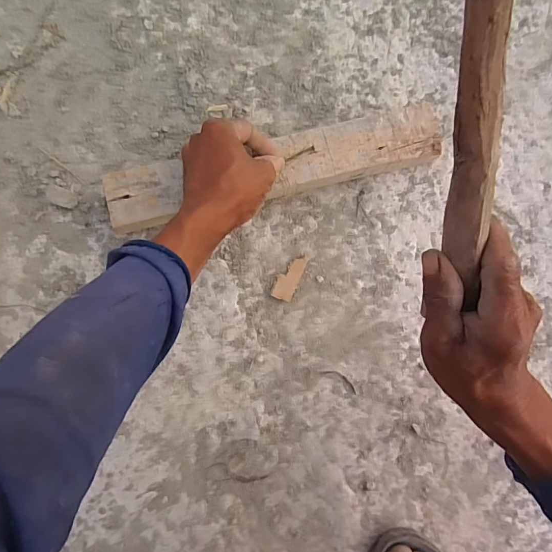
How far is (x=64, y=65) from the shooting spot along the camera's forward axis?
447mm

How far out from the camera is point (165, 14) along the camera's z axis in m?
0.45

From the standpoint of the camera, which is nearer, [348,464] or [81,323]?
[81,323]

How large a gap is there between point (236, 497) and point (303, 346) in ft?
0.60

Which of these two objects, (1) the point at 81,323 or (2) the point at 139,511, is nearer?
(1) the point at 81,323

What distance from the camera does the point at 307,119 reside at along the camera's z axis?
18.50 inches

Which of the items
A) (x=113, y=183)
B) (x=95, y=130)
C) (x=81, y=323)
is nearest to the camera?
(x=81, y=323)

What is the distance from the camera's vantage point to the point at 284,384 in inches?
18.05

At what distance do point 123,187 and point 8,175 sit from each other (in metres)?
0.14

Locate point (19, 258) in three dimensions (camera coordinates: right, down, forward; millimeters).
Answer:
(-265, -18, 431)

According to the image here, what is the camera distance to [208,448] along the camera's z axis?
448mm

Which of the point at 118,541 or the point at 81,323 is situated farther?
the point at 118,541

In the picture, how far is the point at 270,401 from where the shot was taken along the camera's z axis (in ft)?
1.49

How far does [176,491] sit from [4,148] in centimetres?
40.7

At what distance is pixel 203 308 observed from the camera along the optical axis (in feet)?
1.47

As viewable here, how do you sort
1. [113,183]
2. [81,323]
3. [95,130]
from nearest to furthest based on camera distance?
[81,323] → [113,183] → [95,130]

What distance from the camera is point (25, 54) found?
0.44 meters

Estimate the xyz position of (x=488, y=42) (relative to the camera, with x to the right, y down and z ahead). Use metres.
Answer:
(0.083, -0.091, 0.156)

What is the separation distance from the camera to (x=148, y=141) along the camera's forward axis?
1.479 feet

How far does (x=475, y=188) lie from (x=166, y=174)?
0.30 m

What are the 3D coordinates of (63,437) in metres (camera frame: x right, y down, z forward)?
(-0.099, 0.076, 0.194)

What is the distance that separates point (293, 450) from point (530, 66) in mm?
540

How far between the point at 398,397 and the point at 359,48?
410 mm
